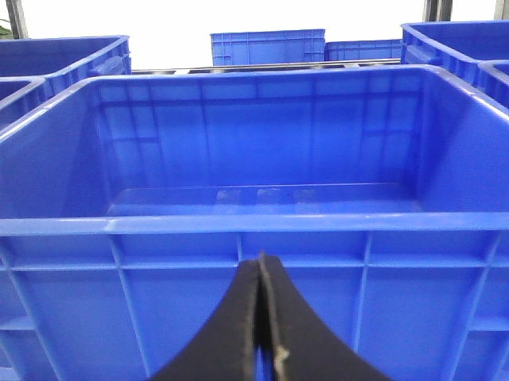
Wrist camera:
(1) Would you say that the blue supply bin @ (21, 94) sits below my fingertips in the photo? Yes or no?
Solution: no
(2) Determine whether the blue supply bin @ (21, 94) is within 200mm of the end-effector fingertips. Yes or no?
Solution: no
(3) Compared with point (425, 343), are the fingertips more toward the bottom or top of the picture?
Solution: top
